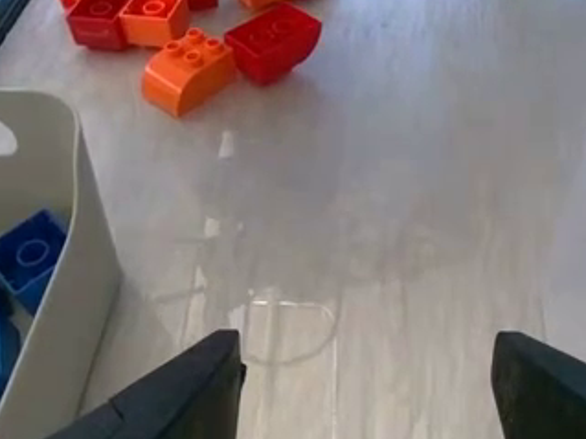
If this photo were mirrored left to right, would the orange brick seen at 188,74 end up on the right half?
yes
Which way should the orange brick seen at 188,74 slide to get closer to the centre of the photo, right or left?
right
